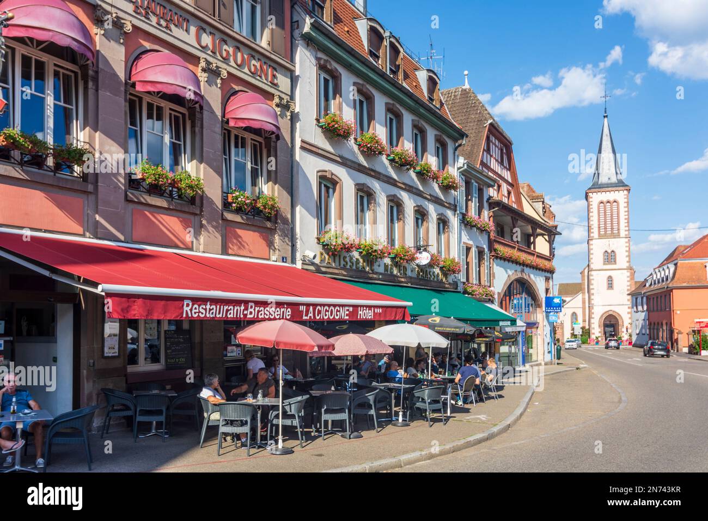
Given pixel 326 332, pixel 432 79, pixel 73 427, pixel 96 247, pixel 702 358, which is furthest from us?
pixel 702 358

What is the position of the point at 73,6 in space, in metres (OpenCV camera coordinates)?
(-5.11, -4.63, 11.23)

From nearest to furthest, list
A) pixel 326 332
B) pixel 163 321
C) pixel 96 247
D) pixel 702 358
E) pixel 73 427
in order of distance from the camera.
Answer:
pixel 73 427 → pixel 96 247 → pixel 163 321 → pixel 326 332 → pixel 702 358

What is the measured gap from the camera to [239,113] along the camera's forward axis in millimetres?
14461

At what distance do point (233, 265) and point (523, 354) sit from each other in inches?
1111

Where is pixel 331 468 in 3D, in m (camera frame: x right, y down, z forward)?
(-0.34, 3.13, 9.29)

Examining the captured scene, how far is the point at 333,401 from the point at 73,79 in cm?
775

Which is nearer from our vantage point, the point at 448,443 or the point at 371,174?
the point at 448,443

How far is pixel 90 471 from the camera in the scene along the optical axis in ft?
28.0

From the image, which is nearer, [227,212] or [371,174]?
[227,212]

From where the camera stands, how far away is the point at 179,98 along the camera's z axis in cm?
1366

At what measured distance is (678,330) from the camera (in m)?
68.6

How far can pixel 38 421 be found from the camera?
865 cm

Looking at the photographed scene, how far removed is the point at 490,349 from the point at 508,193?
421 inches

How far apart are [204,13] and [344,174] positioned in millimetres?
6957

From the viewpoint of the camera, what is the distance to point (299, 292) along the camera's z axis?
12.6m

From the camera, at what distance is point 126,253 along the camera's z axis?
36.5ft

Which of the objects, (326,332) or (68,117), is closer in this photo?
(68,117)

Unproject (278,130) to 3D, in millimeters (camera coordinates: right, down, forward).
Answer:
(-1867, -3214, 15234)

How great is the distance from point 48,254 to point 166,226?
375 centimetres

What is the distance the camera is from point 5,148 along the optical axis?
32.9 feet

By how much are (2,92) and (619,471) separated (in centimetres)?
1154

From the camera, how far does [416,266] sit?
2445cm
